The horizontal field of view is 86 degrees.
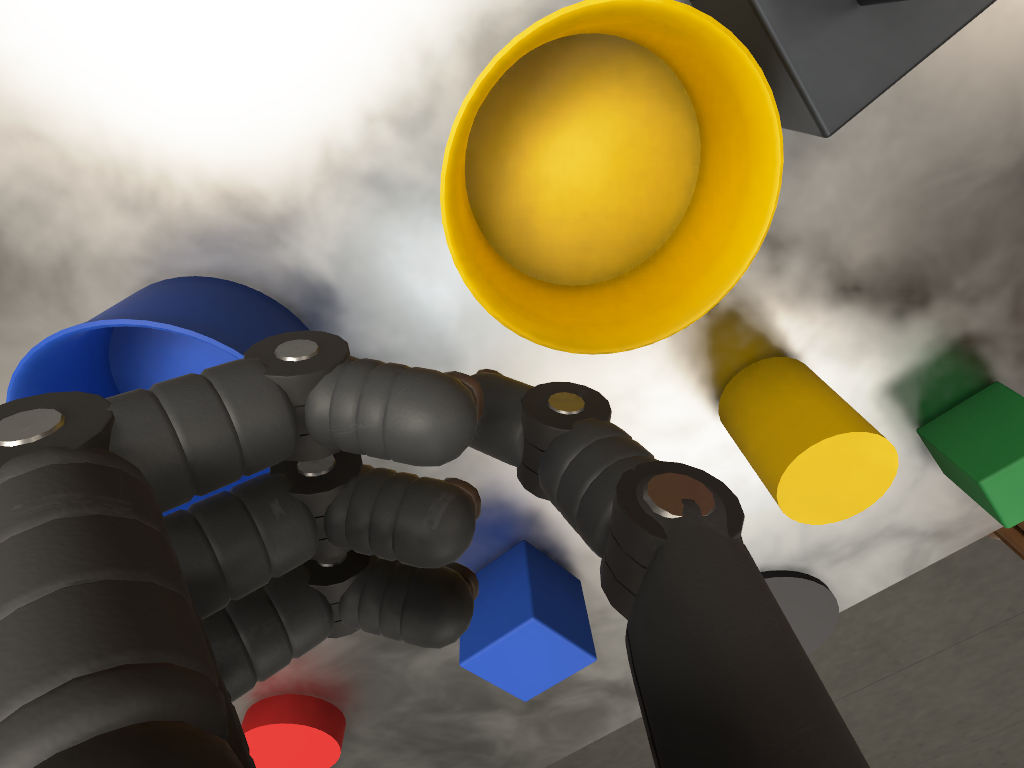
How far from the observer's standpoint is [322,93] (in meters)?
0.22

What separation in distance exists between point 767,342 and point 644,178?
116 millimetres

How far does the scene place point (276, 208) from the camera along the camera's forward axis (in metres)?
0.24

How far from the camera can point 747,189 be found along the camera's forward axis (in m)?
0.21

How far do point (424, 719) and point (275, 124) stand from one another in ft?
1.49

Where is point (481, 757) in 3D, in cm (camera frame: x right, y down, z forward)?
(-2.8, 33.9, 49.8)

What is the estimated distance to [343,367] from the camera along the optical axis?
85 millimetres

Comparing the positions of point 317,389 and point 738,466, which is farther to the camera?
point 738,466

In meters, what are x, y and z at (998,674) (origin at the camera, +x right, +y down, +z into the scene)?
(1.878, 1.122, 2.121)

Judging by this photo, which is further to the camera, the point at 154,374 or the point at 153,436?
the point at 154,374

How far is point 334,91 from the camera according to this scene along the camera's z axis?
22.2cm

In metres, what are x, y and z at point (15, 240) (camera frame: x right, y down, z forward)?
(-0.219, -0.063, 0.243)

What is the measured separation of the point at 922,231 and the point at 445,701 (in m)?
0.46

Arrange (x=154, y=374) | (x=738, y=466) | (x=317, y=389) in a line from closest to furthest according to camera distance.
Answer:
1. (x=317, y=389)
2. (x=154, y=374)
3. (x=738, y=466)

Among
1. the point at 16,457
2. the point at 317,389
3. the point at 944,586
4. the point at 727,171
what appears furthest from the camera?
the point at 944,586

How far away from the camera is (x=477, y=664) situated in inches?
12.81

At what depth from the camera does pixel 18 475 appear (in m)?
0.06

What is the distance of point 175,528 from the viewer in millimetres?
84

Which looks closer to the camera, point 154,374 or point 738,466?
point 154,374

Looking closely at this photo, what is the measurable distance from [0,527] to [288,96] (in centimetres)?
21.7

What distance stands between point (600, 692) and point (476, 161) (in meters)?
0.42

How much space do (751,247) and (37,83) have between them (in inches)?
11.09

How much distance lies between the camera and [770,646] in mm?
68
